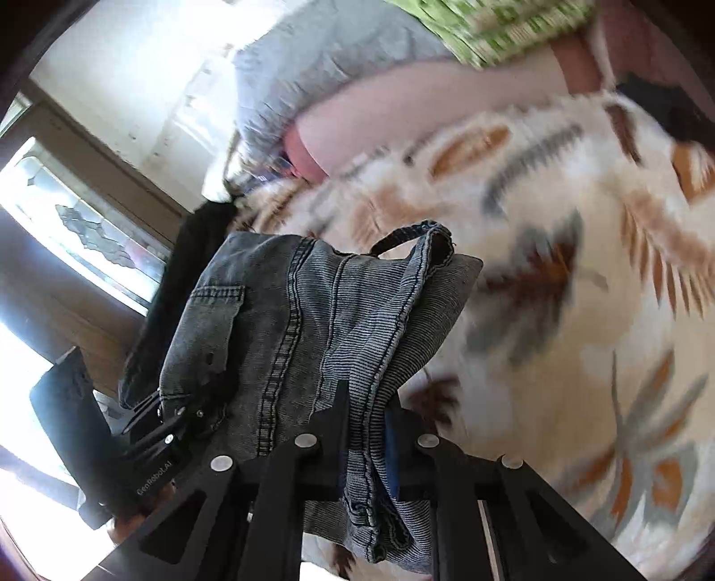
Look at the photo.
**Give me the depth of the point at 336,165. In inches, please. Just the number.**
24.1

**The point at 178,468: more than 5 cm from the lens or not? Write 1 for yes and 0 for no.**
1

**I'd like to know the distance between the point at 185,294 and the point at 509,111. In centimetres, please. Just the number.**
87.5

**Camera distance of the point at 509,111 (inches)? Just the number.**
13.8

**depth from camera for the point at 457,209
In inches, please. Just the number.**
12.1

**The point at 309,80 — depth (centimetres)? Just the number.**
43.7

